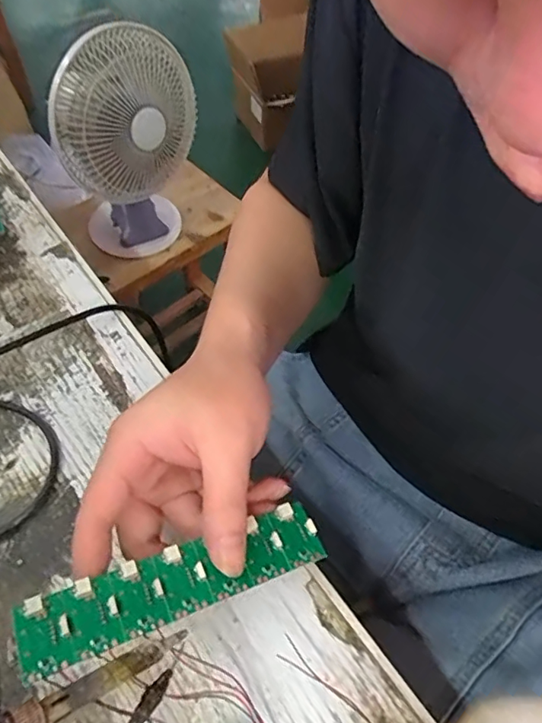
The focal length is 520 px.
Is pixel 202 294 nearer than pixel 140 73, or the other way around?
pixel 140 73

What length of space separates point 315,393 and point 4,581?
290 millimetres

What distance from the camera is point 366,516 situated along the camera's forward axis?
395 mm

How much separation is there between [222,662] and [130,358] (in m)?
0.197

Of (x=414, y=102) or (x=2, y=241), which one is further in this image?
(x=2, y=241)

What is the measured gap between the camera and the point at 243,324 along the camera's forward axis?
307 mm

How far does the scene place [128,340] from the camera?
0.368 m

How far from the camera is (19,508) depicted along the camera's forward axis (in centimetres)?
30.2

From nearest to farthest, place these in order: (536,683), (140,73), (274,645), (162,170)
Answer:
1. (274,645)
2. (536,683)
3. (140,73)
4. (162,170)

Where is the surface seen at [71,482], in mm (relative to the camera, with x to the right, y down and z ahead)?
(-120, 73, 312)

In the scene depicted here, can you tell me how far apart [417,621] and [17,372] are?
1.103 feet

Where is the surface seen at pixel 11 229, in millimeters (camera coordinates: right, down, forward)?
(-211, -107, 421)

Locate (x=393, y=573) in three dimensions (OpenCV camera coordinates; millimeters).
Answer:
(93, 161, 393)

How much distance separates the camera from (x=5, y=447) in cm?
32.4

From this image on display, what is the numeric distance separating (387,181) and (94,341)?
223mm

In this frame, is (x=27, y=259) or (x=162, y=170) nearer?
(x=27, y=259)

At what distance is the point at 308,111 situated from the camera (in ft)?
1.107

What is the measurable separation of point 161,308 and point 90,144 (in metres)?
0.514

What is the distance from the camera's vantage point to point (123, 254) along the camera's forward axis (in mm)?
823

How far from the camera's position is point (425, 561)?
14.55 inches

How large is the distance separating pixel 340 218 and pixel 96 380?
20.6 centimetres

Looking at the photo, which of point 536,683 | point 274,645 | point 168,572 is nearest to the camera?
point 168,572

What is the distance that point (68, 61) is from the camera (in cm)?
60.0
